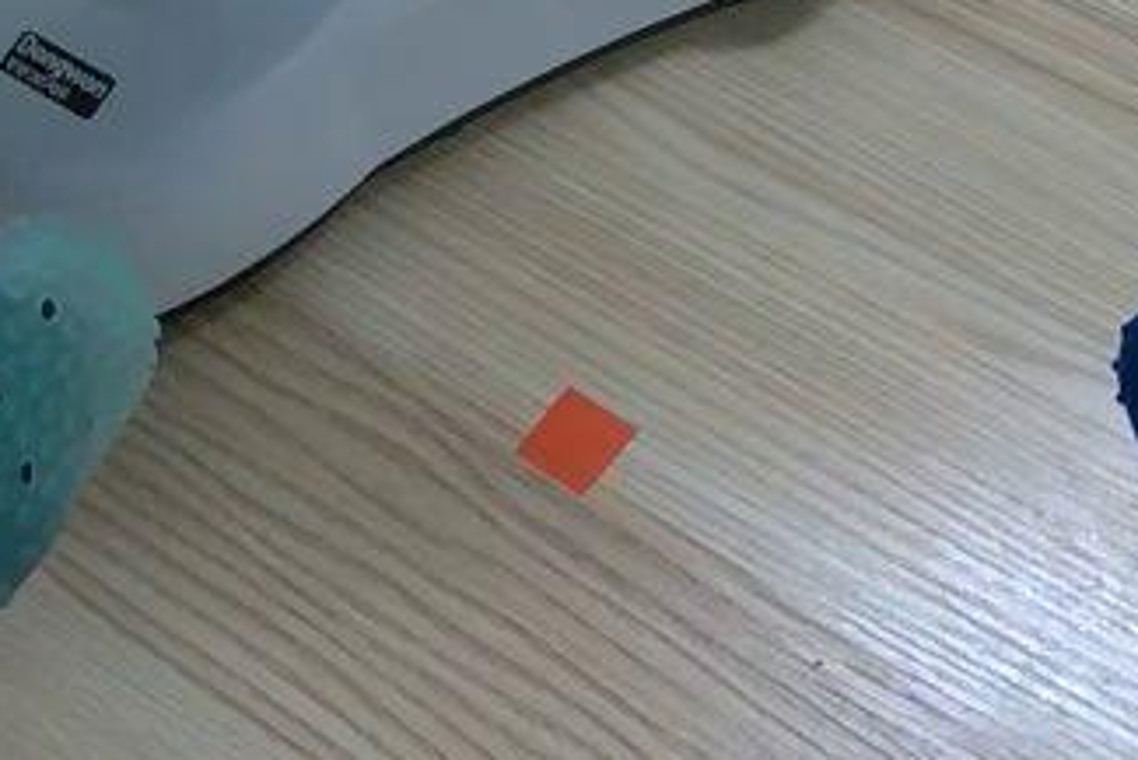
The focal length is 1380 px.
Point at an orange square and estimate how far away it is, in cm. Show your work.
Pixel: (579, 439)
Opposite edges: (549, 476), (600, 408)
Size in pixels = sqrt((600 - 549)**2 + (476 - 408)**2) = 85 px
Actual size ~ 1.8 cm
Distance = focal length * actual size / size in pixels = 1380 * 1.8 / 85 = 29.2 cm
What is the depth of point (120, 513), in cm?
28.7
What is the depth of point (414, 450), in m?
0.298
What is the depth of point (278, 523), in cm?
28.8
